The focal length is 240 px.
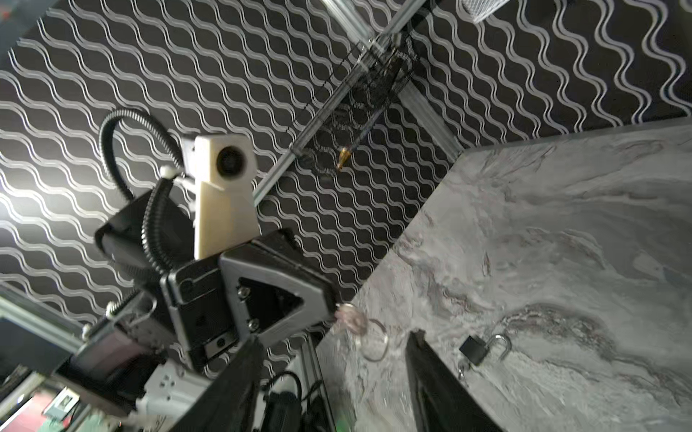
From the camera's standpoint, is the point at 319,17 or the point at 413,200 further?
the point at 413,200

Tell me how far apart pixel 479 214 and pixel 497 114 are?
25.6cm

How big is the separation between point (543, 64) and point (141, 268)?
68.3 cm

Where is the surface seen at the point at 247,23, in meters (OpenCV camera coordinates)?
(-0.219, -0.443, 0.614)

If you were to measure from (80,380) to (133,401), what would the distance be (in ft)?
0.247

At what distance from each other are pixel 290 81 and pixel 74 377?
2.195 ft

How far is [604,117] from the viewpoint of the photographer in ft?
1.459

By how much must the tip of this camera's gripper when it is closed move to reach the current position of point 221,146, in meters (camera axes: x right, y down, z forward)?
(-0.072, -0.089, 0.062)

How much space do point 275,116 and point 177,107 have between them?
0.230 metres

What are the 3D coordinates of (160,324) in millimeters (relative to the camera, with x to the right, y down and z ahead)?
(-166, 103, 232)

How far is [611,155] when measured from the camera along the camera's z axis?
0.395 meters

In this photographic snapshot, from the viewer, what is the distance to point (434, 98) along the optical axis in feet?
2.332

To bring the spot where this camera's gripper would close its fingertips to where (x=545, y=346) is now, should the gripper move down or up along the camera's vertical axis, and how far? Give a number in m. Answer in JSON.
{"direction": "down", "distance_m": 0.113}

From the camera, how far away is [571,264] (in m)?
0.342

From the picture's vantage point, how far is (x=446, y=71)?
614 millimetres

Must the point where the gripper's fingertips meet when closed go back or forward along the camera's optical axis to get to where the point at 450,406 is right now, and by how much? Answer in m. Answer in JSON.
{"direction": "back", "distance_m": 0.033}

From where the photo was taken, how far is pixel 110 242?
0.198m

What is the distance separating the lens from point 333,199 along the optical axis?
72.5 centimetres

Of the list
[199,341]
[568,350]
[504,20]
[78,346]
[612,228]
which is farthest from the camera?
[78,346]

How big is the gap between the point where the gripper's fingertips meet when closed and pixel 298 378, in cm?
65.0

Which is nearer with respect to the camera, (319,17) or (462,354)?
(462,354)

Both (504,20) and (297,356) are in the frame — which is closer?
(504,20)

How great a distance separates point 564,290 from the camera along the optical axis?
0.330 meters

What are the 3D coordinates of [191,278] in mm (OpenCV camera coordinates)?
(-87, 39, 149)

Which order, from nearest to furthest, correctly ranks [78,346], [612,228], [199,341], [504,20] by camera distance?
1. [199,341]
2. [612,228]
3. [504,20]
4. [78,346]

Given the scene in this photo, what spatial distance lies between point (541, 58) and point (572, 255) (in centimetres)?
34.4

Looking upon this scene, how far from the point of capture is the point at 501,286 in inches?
15.73
